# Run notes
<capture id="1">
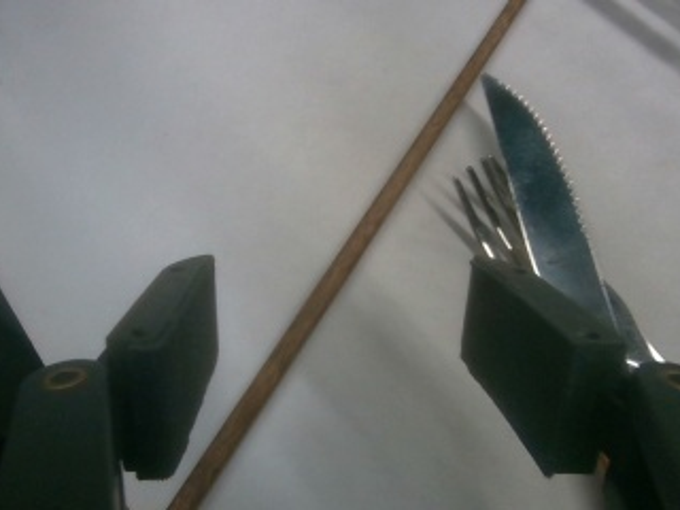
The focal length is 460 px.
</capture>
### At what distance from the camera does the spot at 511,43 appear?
Roughly 0.16 m from the viewpoint.

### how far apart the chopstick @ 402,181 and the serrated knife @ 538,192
The distance is about 0.04 m.

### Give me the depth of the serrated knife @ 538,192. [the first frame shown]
I'd say 0.14 m.

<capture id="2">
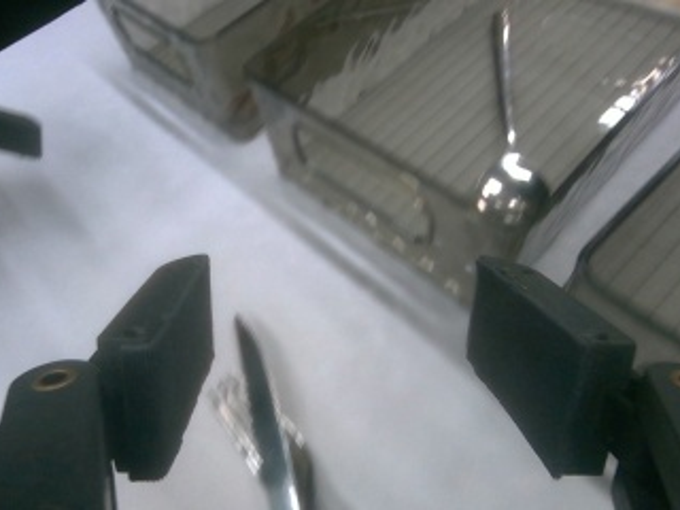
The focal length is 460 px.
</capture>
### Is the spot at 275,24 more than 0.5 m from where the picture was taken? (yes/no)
no

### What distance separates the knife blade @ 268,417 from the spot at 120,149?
Approximately 0.22 m.

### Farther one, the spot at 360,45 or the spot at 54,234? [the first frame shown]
The spot at 360,45.

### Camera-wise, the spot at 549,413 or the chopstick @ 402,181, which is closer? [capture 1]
Looks like the spot at 549,413.

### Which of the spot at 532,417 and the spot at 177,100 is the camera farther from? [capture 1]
The farther one is the spot at 177,100.

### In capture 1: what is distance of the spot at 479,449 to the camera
About 0.13 m from the camera.

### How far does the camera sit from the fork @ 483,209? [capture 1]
Depth: 0.15 m.

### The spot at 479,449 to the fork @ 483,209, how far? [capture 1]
It's about 0.07 m.

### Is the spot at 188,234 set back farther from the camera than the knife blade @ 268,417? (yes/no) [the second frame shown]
yes

